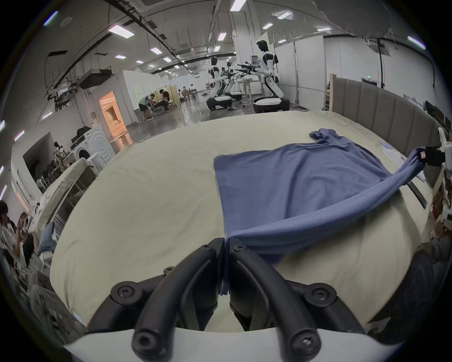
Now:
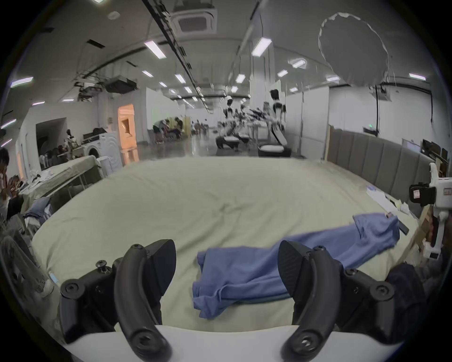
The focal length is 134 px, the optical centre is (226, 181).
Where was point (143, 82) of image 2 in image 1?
[117, 67]
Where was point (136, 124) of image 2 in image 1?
[121, 109]
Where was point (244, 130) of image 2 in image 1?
[235, 87]
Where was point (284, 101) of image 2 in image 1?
[274, 52]
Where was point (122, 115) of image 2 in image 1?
[104, 105]
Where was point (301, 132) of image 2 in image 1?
[297, 83]
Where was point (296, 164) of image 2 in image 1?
[301, 118]
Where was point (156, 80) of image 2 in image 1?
[131, 60]
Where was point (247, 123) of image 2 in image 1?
[237, 80]
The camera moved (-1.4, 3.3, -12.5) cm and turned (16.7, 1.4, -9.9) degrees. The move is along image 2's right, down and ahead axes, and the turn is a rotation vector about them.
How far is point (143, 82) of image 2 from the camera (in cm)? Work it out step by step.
Match in image 1: (117, 67)
Lens distortion: too large to triangulate
Depth by eye ~ 558.7 cm
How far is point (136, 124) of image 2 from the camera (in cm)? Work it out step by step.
Match in image 1: (121, 109)
Lens distortion: too large to triangulate
Depth by eye ~ 582.8 cm
